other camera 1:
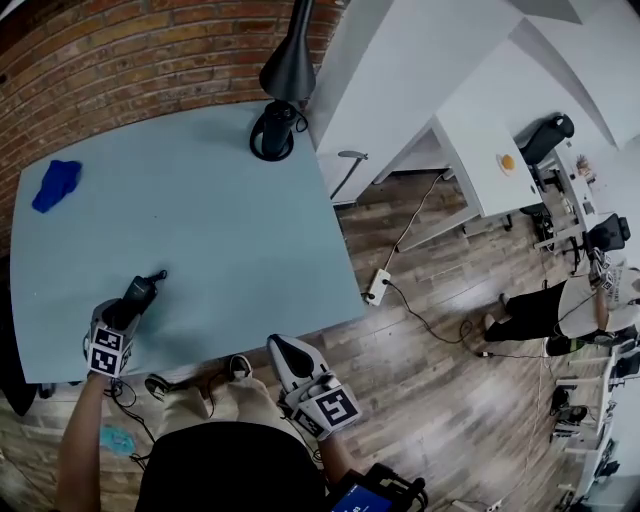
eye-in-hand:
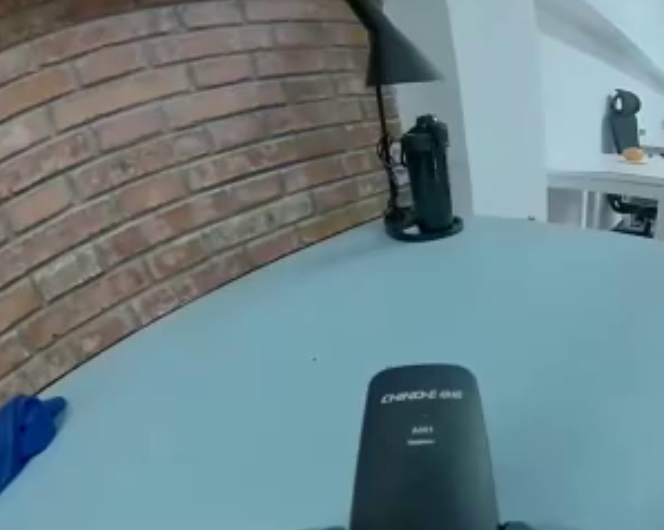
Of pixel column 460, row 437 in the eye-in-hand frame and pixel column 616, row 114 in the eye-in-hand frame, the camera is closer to pixel column 460, row 437 in the eye-in-hand frame.
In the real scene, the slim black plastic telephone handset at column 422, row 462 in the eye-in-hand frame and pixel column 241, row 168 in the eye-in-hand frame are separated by 65.7 cm, point to point.
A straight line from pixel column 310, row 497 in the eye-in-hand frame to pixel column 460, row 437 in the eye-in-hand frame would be 15.1 cm long.
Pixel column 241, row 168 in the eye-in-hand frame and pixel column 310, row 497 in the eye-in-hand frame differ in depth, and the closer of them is pixel column 310, row 497 in the eye-in-hand frame.
